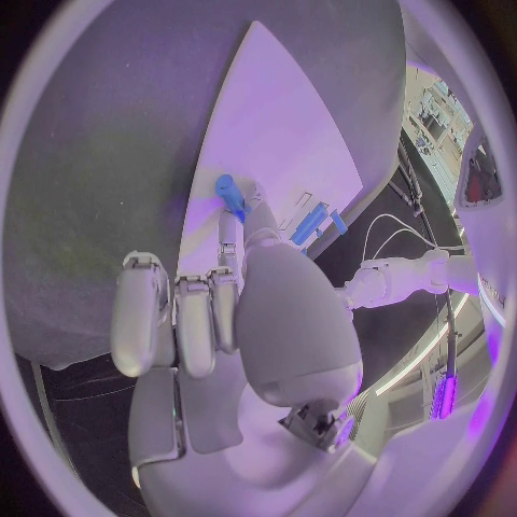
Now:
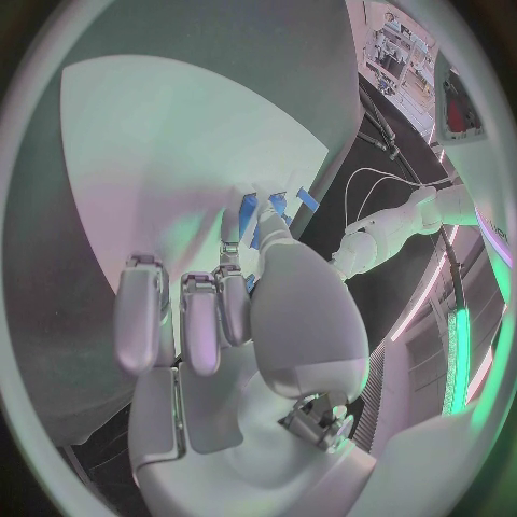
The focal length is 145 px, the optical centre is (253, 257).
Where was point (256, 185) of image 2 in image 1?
[312, 190]
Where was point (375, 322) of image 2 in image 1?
[367, 365]
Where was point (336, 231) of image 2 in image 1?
[351, 264]
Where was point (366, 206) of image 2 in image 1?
[384, 249]
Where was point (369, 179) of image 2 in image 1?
[391, 226]
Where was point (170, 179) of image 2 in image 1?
[274, 152]
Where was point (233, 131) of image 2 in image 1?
[316, 143]
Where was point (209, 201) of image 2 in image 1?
[283, 184]
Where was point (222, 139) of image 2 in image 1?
[309, 145]
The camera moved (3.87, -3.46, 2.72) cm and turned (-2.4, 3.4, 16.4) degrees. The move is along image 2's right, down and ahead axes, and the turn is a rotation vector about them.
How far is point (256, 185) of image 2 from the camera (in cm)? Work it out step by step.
Match in image 1: (312, 190)
Lens distortion: too large to triangulate
Depth by eye ≈ 14.1 cm
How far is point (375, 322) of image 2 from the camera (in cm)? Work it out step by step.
Match in image 1: (367, 365)
Lens distortion: too large to triangulate
Depth by eye ≈ 81.4 cm
